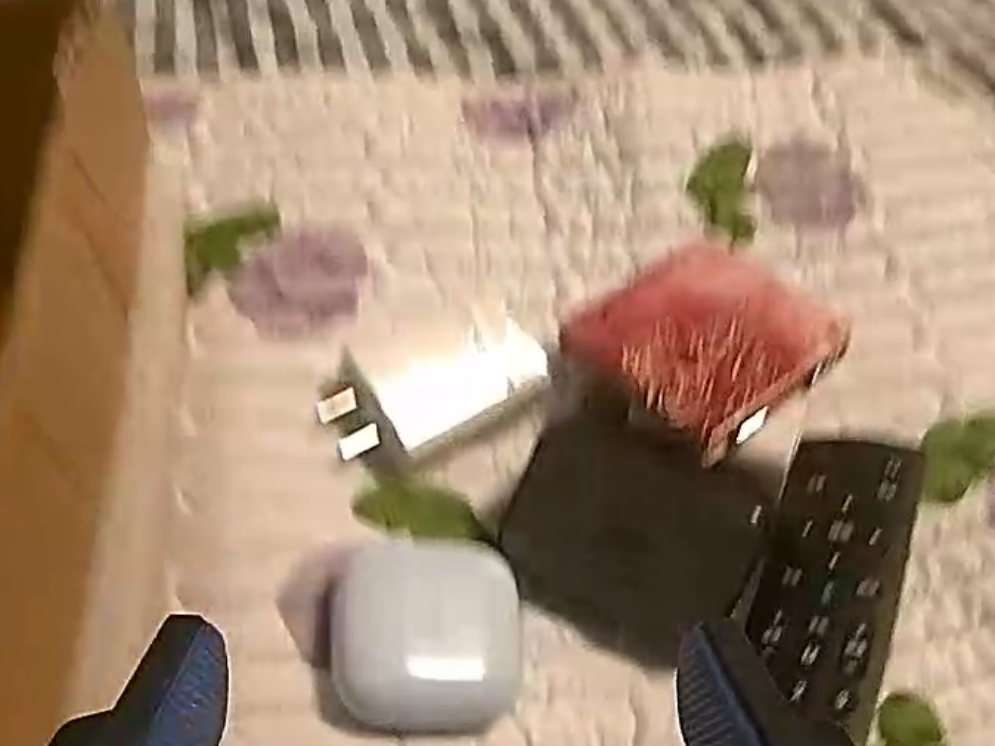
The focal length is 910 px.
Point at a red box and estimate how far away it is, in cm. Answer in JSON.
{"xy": [699, 353], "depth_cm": 25.9}
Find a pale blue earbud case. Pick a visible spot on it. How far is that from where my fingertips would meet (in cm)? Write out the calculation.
Where the fingertips would meet: at (444, 639), depth: about 13.1 cm
Pale blue earbud case: at (422, 653), depth: about 21.4 cm
Ahead = object depth - fingertip depth = 21.4 - 13.1 = 8.3 cm
Right of the fingertips: about -0.5 cm
Down from the fingertips: about 2.6 cm
Straight-line distance = sqrt(ahead^2 + right^2 + down^2) = sqrt(8.3^2 + (-0.5)^2 + 2.6^2) = 8.7 cm
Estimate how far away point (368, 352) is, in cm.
26.4
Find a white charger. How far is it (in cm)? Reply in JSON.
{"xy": [430, 398], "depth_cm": 26.0}
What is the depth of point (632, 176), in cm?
31.9
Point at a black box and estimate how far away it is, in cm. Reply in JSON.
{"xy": [631, 536], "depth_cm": 22.9}
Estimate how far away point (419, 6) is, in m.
0.366
